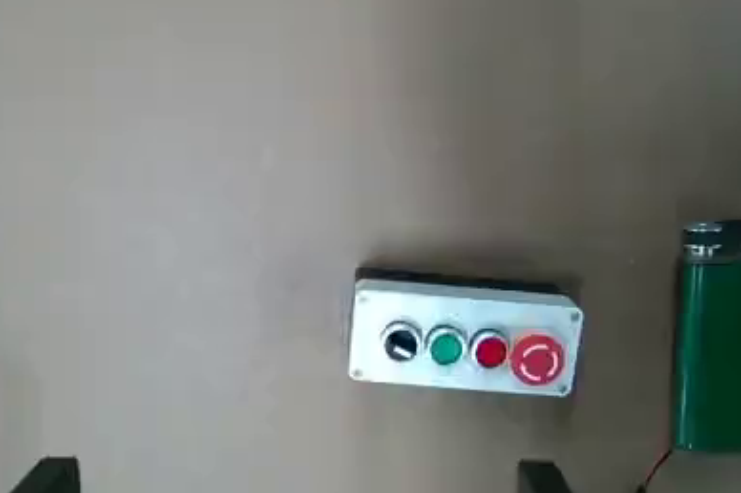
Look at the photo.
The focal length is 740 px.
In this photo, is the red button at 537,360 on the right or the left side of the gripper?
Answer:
Right
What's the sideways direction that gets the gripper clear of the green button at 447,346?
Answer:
Left
